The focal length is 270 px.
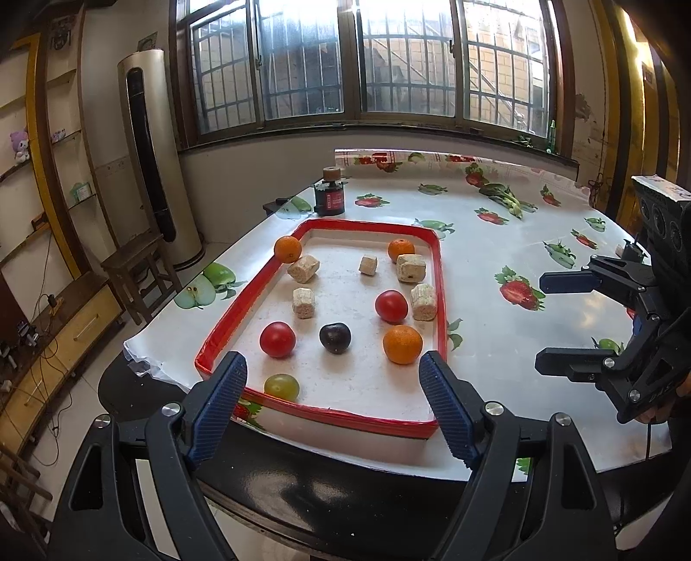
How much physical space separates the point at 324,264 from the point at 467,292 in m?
0.192

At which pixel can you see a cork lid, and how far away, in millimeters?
(331,173), 471 millimeters

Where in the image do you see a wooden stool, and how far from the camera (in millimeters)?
(132, 253), 1180 millimeters

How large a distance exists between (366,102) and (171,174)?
1422 mm

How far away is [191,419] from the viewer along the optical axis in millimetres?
66

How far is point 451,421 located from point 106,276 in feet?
6.086

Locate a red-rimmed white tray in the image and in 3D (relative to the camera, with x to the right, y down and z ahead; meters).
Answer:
(439,280), at (0.122, -0.003, 0.286)

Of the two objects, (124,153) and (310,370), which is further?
(124,153)

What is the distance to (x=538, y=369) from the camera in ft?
0.382

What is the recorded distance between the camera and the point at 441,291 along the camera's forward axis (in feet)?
0.866

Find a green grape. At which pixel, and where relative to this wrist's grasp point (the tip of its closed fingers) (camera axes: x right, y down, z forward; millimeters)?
[282, 387], offset (-38, 45, 61)

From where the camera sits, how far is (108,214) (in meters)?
1.356

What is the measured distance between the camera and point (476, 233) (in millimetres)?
424

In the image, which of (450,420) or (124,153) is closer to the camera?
(450,420)

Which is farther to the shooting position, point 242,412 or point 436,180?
point 436,180

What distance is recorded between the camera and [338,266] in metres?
0.360

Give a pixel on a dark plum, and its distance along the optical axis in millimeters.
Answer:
(334, 337), 232 millimeters

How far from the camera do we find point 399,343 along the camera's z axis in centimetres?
21.3

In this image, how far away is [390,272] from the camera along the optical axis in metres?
0.340

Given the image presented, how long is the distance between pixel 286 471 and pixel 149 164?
6.447ft

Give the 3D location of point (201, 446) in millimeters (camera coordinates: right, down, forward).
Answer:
(-39, 50, 62)

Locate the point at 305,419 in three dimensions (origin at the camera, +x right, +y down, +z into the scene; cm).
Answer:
(-2.0, 10.4, 18.4)
